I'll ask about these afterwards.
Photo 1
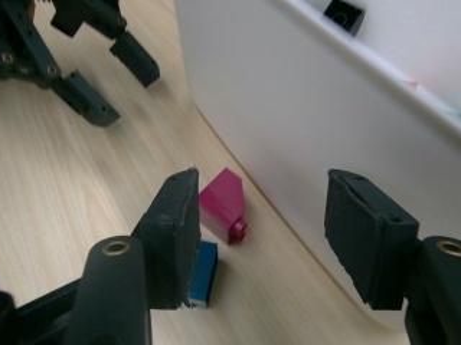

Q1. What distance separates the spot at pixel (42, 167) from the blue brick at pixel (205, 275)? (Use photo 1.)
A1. 0.157 meters.

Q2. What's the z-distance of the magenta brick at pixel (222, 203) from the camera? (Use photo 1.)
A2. 0.190 meters.

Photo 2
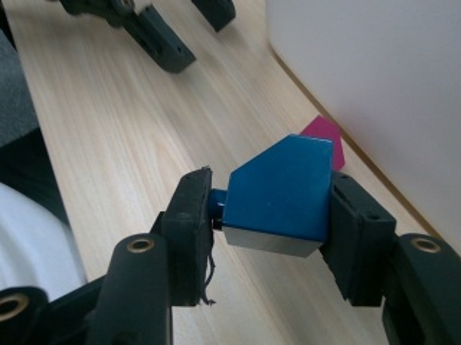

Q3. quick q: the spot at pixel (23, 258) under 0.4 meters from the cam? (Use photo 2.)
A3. Yep.

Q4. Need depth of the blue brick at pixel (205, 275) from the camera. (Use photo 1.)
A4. 0.168 meters.

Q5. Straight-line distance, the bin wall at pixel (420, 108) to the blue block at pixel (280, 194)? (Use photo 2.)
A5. 0.087 meters.

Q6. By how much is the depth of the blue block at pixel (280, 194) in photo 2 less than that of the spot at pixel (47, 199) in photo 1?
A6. 0.145 meters.

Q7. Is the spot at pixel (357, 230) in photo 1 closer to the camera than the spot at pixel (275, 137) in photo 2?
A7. Yep.

